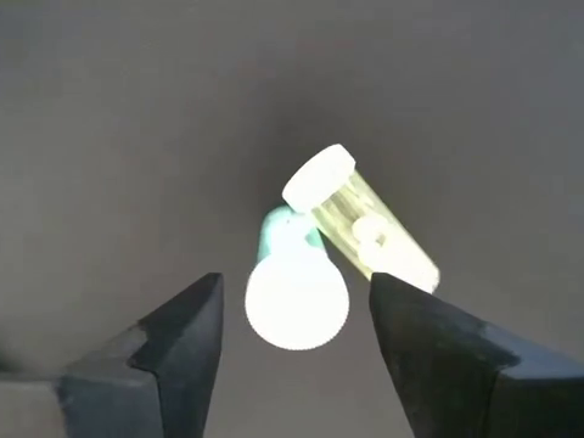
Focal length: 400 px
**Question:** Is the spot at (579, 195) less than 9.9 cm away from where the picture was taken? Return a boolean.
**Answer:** false

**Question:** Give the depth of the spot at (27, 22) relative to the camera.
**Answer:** Roughly 12.9 cm.

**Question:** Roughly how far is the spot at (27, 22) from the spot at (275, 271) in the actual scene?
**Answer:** roughly 12.5 cm

